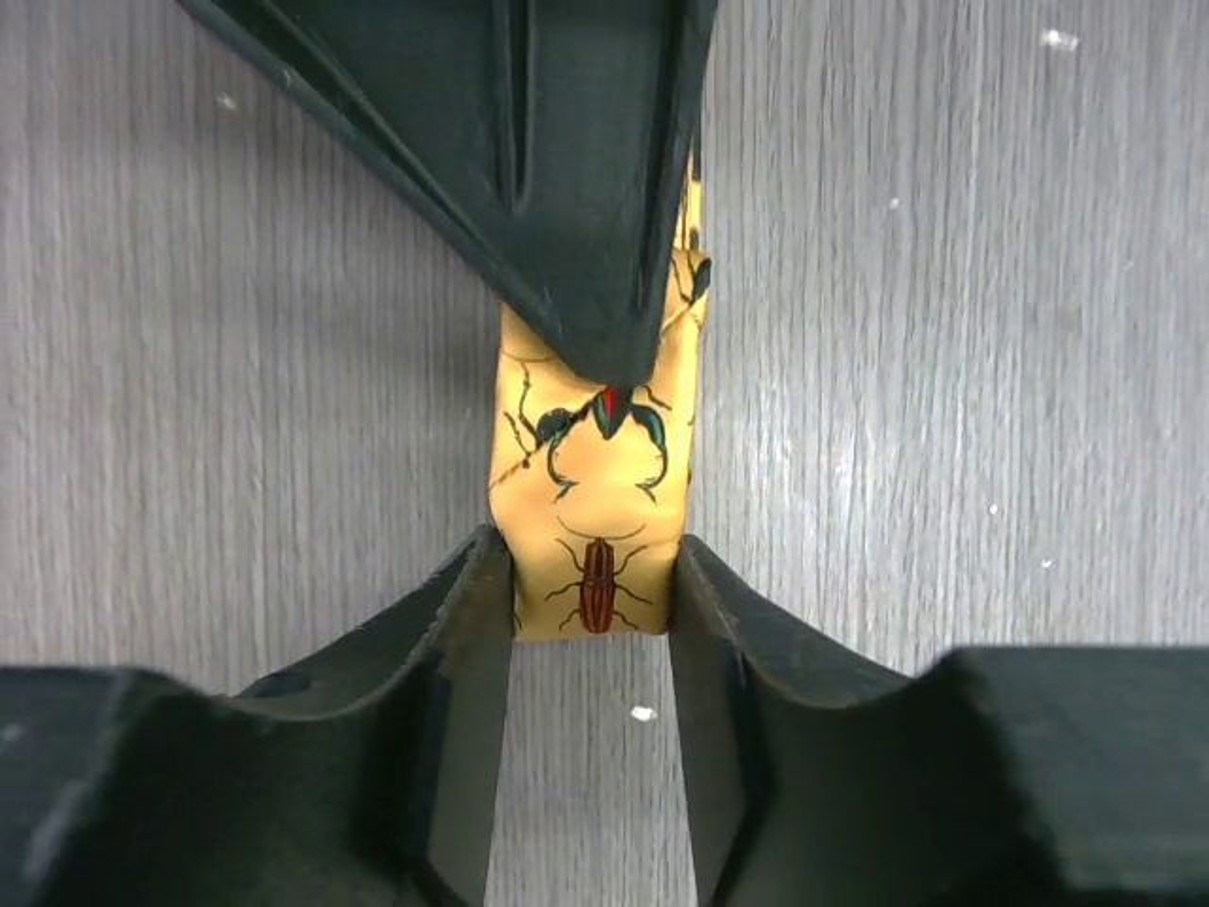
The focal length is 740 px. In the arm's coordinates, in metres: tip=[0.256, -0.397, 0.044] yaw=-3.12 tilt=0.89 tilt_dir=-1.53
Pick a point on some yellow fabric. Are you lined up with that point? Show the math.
Yellow fabric: pixel (590, 511)
Going straight down, the gripper lands at: (589, 548)
Offset right in the picture ≈ 0.001 m
Offset up in the picture ≈ 0.009 m
Picture right, in the arm's axes = (cos(yaw), sin(yaw)) = (cos(-3.12), sin(-3.12)) = (-1.000, -0.022)
Picture up, in the arm's axes = (-sin(yaw), cos(yaw)) = (0.022, -1.000)
Move = offset right · picture right + offset up · picture up = 0.001 · (-1.000, -0.022) + 0.009 · (0.022, -1.000) = (-0.001, -0.009) m
Goal = tip + move = (0.256, -0.397) + (-0.001, -0.009) = (0.255, -0.406) m
Distance to move = √((-0.001)² + (-0.009)²) = 0.009 m
Lined up (within 0.02 m)? 0.009 < 0.02, so yes
